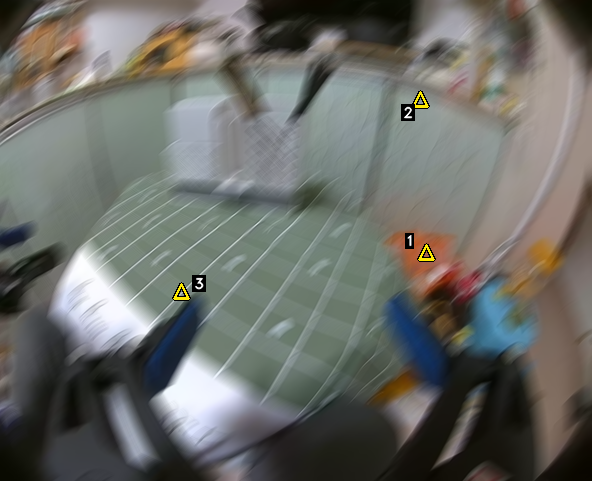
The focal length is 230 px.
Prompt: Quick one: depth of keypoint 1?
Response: From the viewpoint of this photo, keypoint 1 is 64.0 centimetres away.

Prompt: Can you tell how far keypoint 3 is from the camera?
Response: Keypoint 3 appears at a camera distance of 24.0 centimetres.

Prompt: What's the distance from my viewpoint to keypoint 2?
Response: The depth at keypoint 2 is 51.0 centimetres.

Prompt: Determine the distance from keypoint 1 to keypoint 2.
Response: Keypoint 1 and keypoint 2 are 47.8 centimetres apart.

